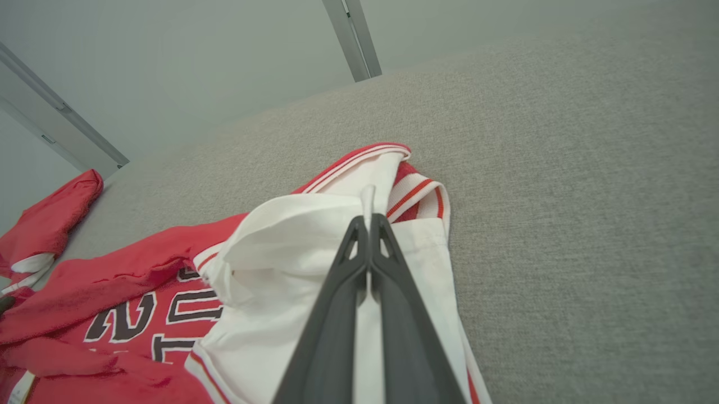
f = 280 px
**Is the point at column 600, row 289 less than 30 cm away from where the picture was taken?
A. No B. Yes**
B.

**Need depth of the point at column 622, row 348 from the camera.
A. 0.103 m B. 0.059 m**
A.

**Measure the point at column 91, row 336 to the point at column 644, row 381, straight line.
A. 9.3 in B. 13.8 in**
B.

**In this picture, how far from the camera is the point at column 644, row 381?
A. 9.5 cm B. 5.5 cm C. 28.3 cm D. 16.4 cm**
A.

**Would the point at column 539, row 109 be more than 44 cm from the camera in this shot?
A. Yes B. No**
B.

